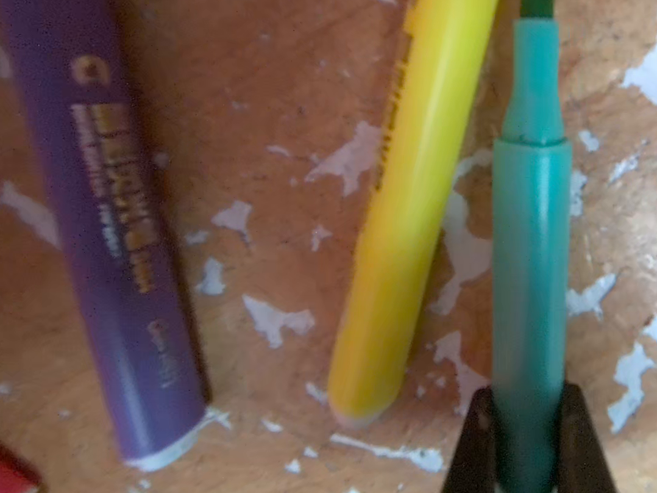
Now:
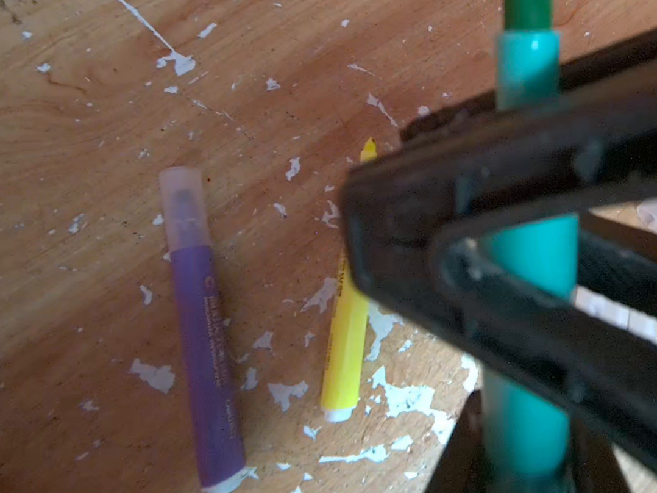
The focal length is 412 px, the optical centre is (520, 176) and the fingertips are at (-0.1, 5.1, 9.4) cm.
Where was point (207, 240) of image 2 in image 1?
out of view
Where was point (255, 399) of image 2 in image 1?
[221, 314]
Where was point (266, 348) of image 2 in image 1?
[238, 231]
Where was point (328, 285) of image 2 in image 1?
[364, 140]
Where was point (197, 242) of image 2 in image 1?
out of view
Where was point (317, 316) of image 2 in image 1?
[337, 199]
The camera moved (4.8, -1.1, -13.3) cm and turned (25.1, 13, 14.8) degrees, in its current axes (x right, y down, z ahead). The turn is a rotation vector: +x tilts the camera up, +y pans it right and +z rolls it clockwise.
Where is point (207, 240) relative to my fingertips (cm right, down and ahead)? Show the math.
Same point in image 1: out of view, so can't triangulate
Depth ~ 19.1 cm
Right of the camera ~ -14.6 cm
Down from the camera ~ 2.8 cm
From the fingertips = (right, down, depth) - fingertips = (-14.6, 2.8, 19.1) - (-0.1, 5.1, 9.4) = (-14.5, -2.3, 9.7) cm
If I closed now, would that point be between the fingertips? no
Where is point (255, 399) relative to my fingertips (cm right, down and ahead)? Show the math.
Same point in image 1: (221, 314)
Lens distortion: small
With the camera's turn undone = (221, 314) rotated by (-25.1, -13, -14.8) degrees = (-33, 829)
Disparity in y = 829 - 399 = 430 px
Pixels from centre = 829 - 176 = 653 px
Depth = (focal length * move down - pixels from centre * move ahead) / disparity = (412 * (-1.1) - 653 * (-13.3)) / 430 = (-453.2 - (-8684.9)) / 430 = 8231.7 / 430 = 19.1 cm
Right of the camera ~ -12.4 cm
Down from the camera ~ 9.7 cm
From the fingertips = (right, down, depth) - fingertips = (-12.4, 9.7, 19.1) - (-0.1, 5.1, 9.4) = (-12.3, 4.6, 9.7) cm
If I closed now, would that point be between the fingertips? no
